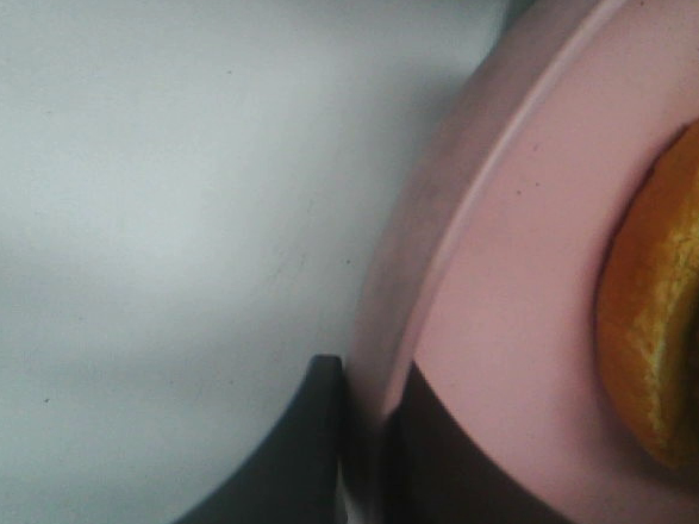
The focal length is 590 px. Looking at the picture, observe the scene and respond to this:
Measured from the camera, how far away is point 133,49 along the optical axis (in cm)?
17.3

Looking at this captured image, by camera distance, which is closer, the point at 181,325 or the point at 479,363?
the point at 479,363

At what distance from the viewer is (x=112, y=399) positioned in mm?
191

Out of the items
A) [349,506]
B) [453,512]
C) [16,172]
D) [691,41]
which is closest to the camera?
[453,512]

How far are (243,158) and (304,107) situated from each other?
0.029 meters

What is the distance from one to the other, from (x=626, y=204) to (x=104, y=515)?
0.183 m

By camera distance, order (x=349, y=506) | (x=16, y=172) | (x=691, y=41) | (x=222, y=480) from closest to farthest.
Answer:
(x=349, y=506) → (x=691, y=41) → (x=16, y=172) → (x=222, y=480)

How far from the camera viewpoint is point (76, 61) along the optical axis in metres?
0.166

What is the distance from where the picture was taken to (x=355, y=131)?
0.717 feet

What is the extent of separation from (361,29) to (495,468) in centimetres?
17.3

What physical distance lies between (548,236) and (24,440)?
0.158m

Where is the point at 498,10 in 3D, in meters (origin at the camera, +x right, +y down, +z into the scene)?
(0.062, -0.105, 0.244)

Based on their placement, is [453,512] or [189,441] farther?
[189,441]

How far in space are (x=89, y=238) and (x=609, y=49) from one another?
14.6cm

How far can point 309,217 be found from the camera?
0.216 metres

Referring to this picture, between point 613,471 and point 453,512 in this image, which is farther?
point 613,471

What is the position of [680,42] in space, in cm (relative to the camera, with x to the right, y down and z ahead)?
(7.1, -4.7, 12.6)

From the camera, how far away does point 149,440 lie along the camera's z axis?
20.0 centimetres

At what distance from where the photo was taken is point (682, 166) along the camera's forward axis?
0.462 feet

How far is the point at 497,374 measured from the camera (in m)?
0.137

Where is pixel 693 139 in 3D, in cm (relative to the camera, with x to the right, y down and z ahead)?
(8.2, -2.9, 14.2)

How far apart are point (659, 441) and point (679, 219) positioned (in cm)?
5.6

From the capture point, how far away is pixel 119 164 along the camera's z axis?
0.177 meters
